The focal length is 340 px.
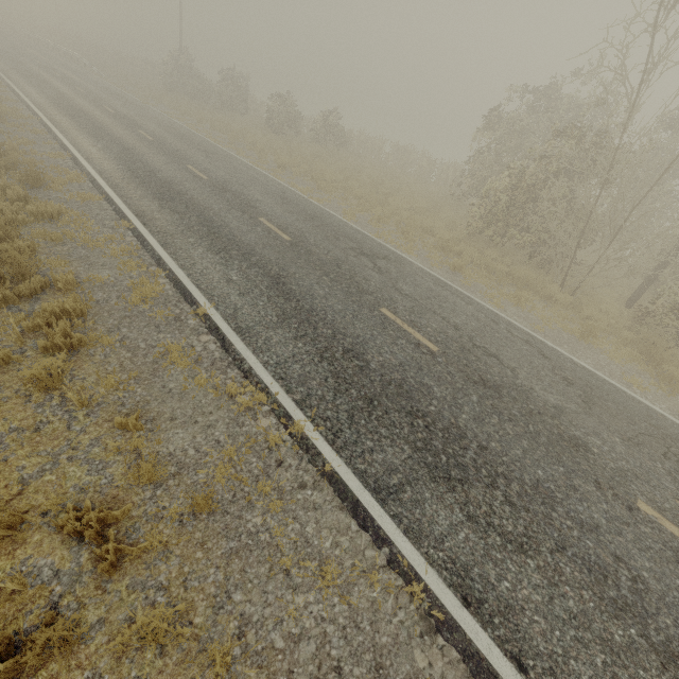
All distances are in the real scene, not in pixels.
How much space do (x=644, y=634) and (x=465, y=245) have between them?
41.6ft

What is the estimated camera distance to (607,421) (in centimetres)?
687

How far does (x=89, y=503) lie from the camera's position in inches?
146

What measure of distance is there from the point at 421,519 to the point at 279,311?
4903 mm

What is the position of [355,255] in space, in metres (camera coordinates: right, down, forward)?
(0.52, -2.68, 10.79)

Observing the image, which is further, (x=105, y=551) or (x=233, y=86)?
(x=233, y=86)

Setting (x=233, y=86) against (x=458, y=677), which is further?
(x=233, y=86)

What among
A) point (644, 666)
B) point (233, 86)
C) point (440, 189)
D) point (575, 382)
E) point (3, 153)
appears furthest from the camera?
point (233, 86)

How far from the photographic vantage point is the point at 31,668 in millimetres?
2969

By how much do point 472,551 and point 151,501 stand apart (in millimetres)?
4078

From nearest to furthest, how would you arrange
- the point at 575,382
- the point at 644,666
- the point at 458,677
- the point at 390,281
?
the point at 458,677 < the point at 644,666 < the point at 575,382 < the point at 390,281

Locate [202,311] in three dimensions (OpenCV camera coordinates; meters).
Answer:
(-2.87, -0.59, 7.08)

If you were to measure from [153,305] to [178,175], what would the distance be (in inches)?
338

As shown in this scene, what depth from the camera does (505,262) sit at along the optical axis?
525 inches

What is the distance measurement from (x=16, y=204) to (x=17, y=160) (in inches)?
156

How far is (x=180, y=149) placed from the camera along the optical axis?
16328 mm

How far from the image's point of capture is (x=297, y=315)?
753cm

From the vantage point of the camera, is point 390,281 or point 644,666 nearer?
point 644,666

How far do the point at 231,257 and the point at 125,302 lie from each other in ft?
9.53

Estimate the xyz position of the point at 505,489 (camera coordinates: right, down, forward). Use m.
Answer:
(2.49, 2.25, 5.09)

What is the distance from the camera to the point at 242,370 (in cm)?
613

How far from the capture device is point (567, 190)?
39.3ft
